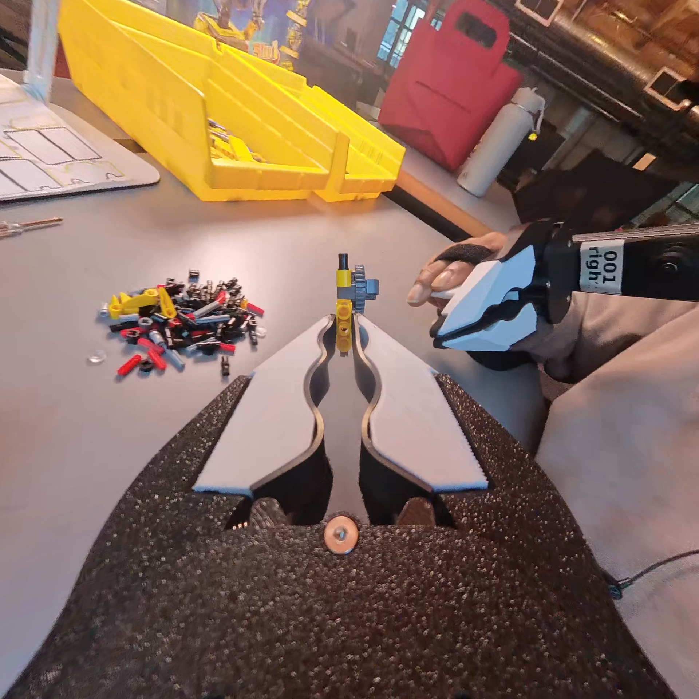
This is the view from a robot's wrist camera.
How far is the surface at (x=169, y=269) from where the picture was taken? Answer in cm. Number only.
25.0
Camera-to-surface at (x=652, y=315) range? Answer in cm. Number only.
30.5
Tell me the distance from the viewpoint to the surface at (x=260, y=45). Answer in cm. Number only.
52.0
Farther one, the surface at (x=525, y=12) or the surface at (x=27, y=350)?
surface at (x=525, y=12)
Find out if the surface at (x=348, y=70) is farther than 200 cm from the camera
(Y/N)
Y
How far away does the surface at (x=643, y=548) sit from the point where this was shot? Answer in cm. Number only.
17.6
Find the distance between the surface at (x=643, y=548) and the surface at (x=652, y=315). Answer in cm. Number only.
24.4
